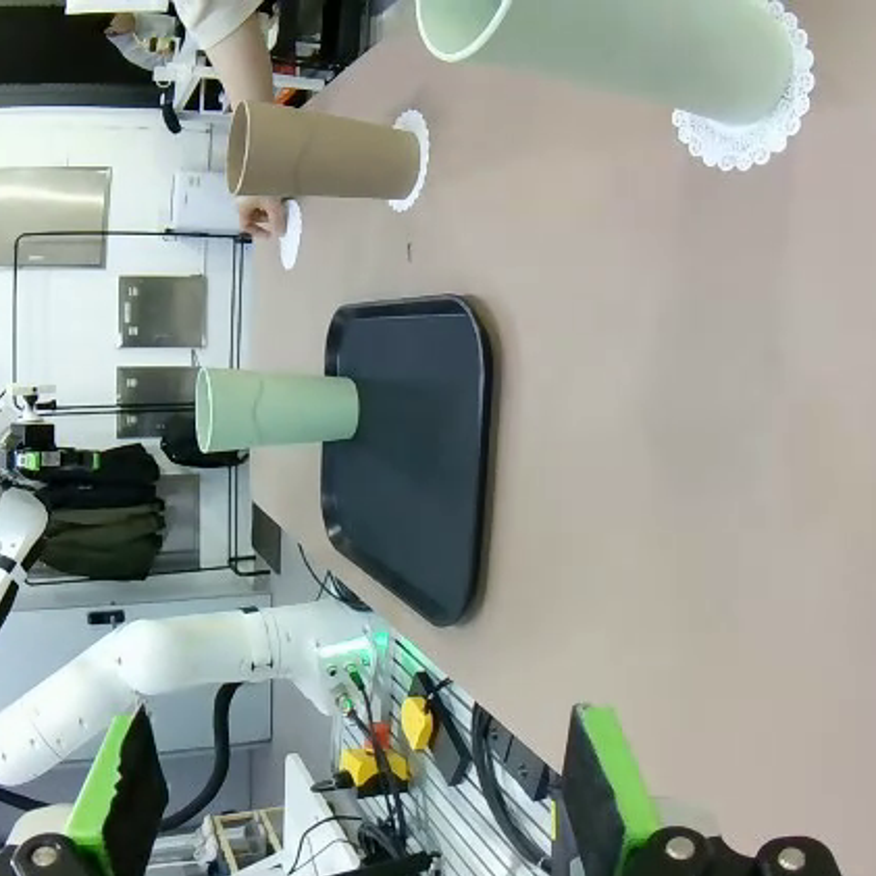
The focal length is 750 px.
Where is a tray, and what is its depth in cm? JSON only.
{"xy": [406, 483], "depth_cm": 67.7}
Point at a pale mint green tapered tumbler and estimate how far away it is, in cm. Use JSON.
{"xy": [244, 406], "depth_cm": 71.5}
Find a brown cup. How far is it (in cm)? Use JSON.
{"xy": [286, 150], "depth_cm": 56.2}
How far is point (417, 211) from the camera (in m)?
0.624
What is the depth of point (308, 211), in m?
0.885
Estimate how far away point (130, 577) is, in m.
4.302
